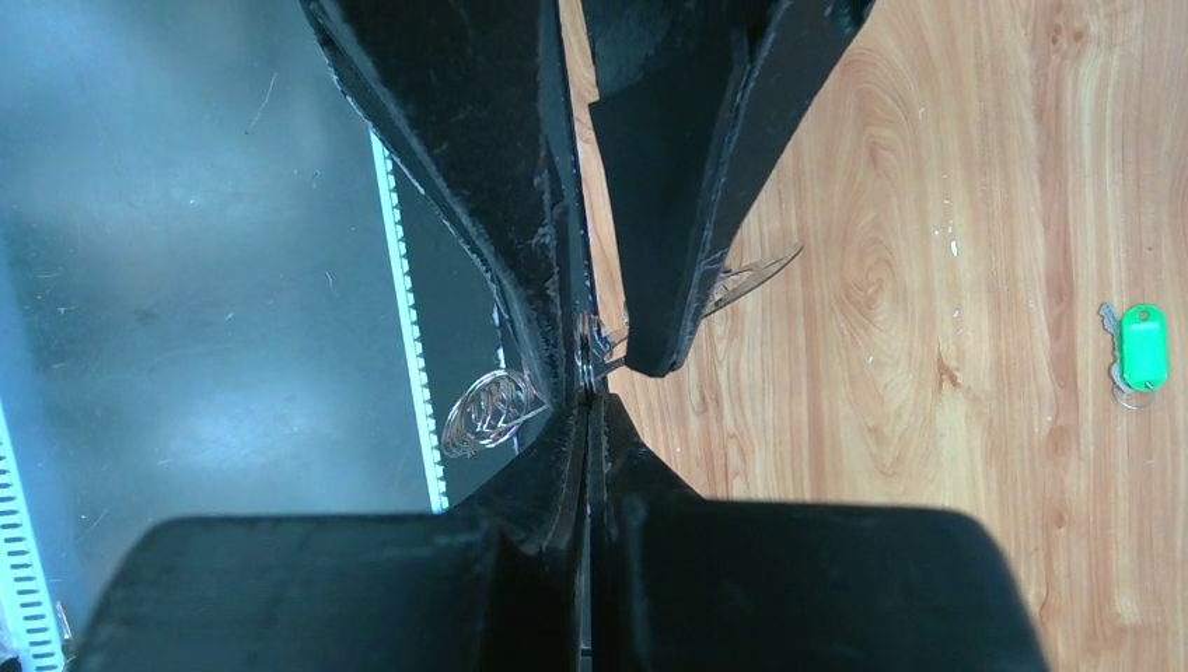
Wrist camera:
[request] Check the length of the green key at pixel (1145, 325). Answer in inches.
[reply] 1.9 inches.
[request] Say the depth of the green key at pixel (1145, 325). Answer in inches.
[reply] Depth: 13.0 inches.
